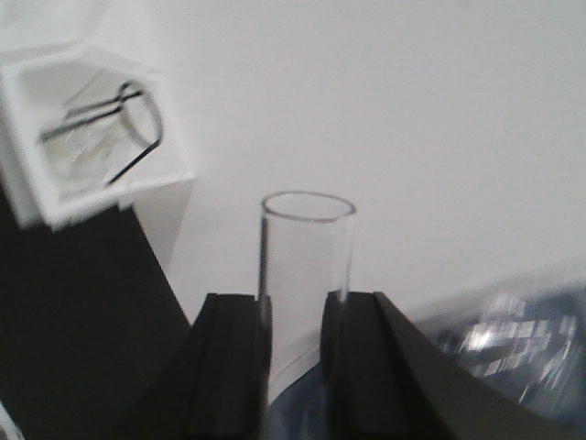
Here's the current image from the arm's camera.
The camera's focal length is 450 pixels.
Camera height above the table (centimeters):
40
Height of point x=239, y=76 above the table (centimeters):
26
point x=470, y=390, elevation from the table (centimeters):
40
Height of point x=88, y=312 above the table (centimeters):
0
